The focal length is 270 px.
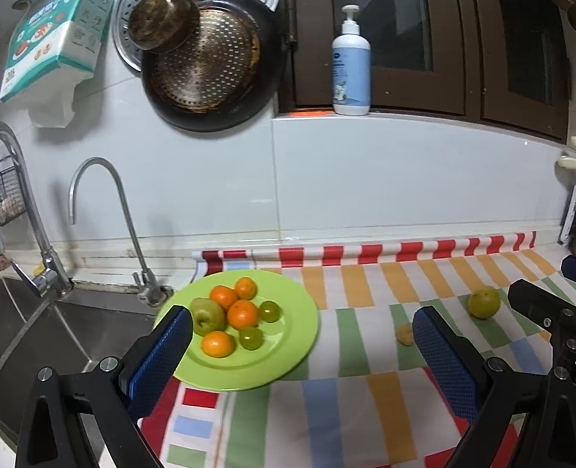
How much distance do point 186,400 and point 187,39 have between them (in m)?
0.447

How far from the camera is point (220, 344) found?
11.08 inches

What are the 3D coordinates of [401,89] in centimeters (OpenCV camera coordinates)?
(20.1, -26.1, 40.1)

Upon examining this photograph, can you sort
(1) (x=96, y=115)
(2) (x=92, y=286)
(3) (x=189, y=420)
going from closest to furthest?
(3) (x=189, y=420)
(1) (x=96, y=115)
(2) (x=92, y=286)

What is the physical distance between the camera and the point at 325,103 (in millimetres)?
422

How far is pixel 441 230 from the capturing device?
0.444m

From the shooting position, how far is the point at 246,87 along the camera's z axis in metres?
0.317

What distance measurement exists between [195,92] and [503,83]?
595 millimetres

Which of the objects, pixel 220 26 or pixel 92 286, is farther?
pixel 92 286

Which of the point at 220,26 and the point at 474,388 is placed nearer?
the point at 474,388

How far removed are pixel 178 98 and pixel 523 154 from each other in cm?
63.0

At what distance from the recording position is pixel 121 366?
0.065m

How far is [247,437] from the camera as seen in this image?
0.199 m

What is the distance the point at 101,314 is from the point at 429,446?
522 mm

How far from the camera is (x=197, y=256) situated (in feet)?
1.487

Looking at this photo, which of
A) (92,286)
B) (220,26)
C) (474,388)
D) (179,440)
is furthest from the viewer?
(92,286)

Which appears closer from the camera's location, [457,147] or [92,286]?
[457,147]

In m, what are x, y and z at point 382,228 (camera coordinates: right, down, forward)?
(0.166, -0.010, 0.450)

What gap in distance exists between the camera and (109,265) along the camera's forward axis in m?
0.485

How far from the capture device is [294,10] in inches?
13.30

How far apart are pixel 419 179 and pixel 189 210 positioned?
400 mm

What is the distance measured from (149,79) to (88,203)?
30.0 cm

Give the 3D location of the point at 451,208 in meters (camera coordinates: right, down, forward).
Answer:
(0.302, -0.047, 0.427)
